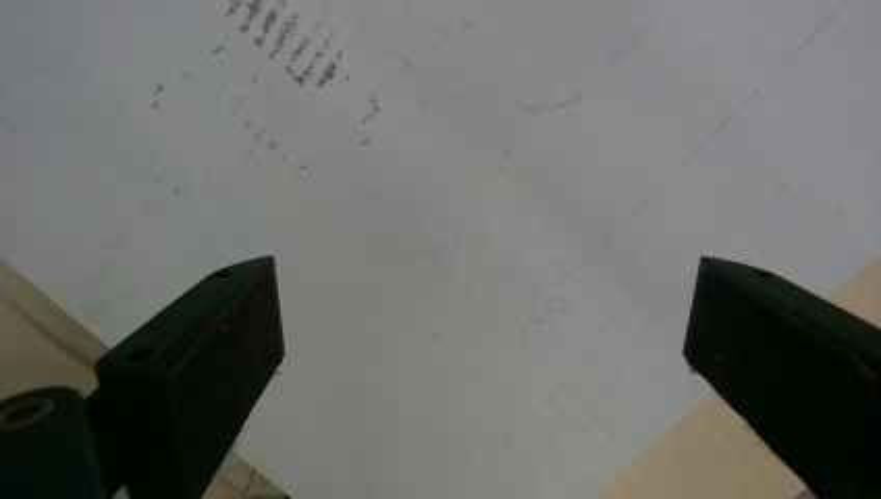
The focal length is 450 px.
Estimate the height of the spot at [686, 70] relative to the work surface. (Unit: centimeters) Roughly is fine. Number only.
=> 0
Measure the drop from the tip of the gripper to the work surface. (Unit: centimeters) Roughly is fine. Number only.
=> 17
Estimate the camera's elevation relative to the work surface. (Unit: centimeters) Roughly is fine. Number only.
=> 28
